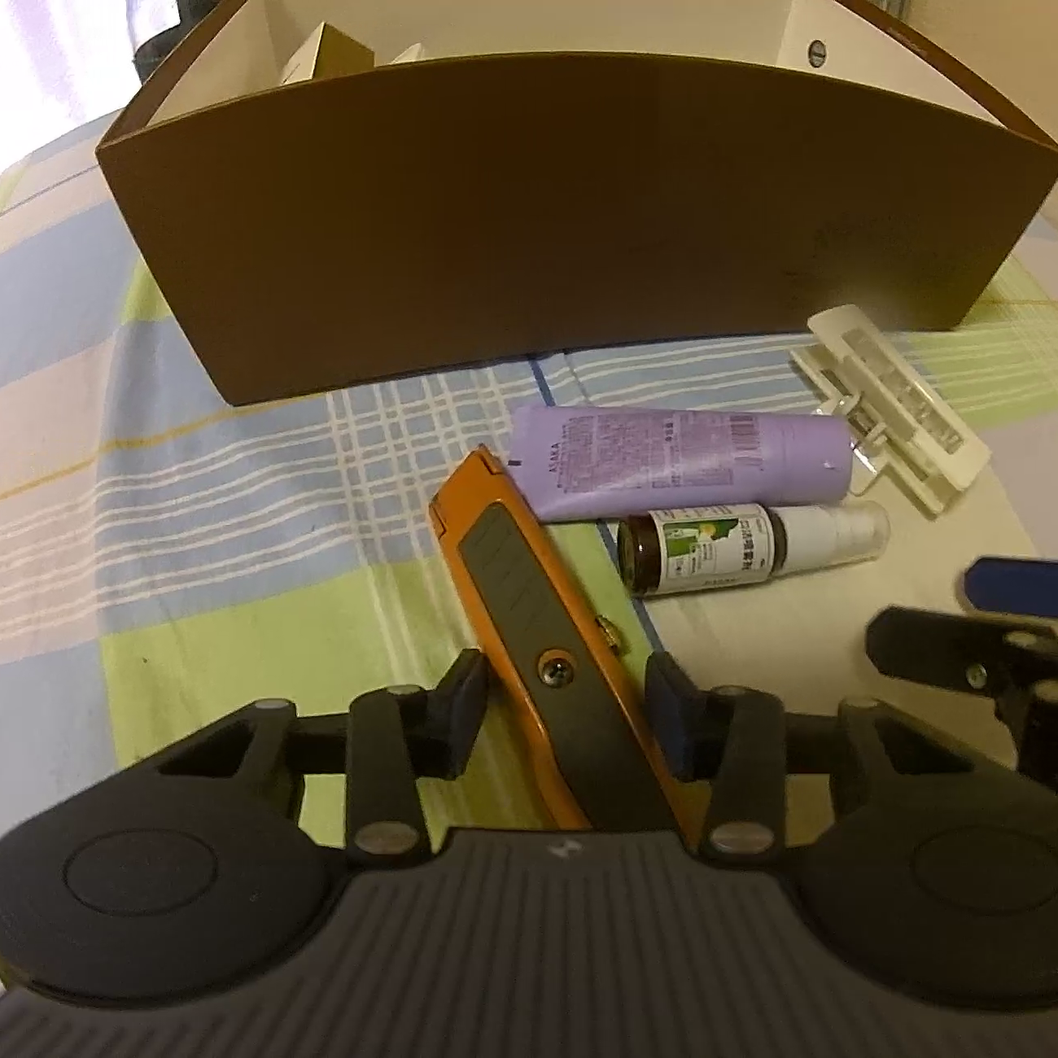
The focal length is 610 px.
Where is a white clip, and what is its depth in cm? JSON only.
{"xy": [905, 427], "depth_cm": 18.7}
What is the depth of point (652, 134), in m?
0.142
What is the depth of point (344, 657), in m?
0.167
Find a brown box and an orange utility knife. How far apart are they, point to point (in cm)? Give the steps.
Brown box: at (403, 218), depth ≈ 15.2 cm
Orange utility knife: at (592, 751), depth ≈ 14.2 cm
Difference across the image ≈ 15.1 cm
Depth difference = 15.2 − 14.2 = 1.0 cm
Total distance = √(difference across the image² + depth difference²) = √(15.1² + 1.0²) = 15.1 cm
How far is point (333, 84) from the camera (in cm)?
10.9
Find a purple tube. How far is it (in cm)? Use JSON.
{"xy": [579, 465], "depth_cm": 19.1}
